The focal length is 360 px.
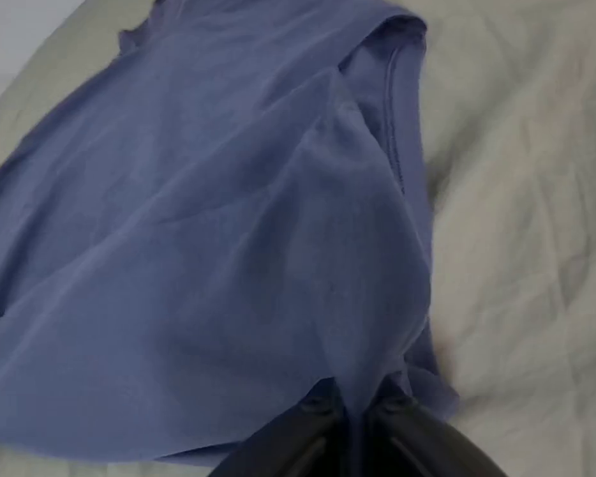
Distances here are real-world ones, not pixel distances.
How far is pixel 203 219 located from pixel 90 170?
16.5 cm

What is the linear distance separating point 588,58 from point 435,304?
14.2 cm

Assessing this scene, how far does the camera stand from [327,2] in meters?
0.209

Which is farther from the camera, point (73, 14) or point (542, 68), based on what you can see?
point (73, 14)

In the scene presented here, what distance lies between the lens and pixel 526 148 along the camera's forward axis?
0.121 metres

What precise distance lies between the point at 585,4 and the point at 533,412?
0.693 feet

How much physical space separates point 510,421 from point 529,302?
0.041 m

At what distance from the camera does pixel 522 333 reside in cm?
10.1

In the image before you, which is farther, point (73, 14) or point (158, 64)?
point (73, 14)

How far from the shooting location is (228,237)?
175 millimetres

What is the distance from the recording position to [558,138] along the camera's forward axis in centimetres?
11.7

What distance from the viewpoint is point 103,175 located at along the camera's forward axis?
0.263m

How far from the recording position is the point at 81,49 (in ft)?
1.519

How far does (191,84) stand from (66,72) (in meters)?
0.370

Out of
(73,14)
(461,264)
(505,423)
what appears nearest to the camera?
(505,423)

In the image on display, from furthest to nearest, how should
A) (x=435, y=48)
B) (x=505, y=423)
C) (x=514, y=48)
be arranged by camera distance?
(x=435, y=48)
(x=514, y=48)
(x=505, y=423)

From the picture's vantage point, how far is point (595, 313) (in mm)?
90

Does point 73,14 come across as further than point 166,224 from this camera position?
Yes

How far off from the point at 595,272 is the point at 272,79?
0.187m

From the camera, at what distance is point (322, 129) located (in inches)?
6.46

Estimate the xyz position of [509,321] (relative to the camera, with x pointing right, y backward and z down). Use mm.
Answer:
(69, -104, 28)

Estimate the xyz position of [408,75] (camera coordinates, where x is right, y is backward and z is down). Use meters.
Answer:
(0.052, -0.160, -0.080)

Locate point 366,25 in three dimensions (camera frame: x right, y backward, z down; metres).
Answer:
(0.035, -0.179, -0.120)
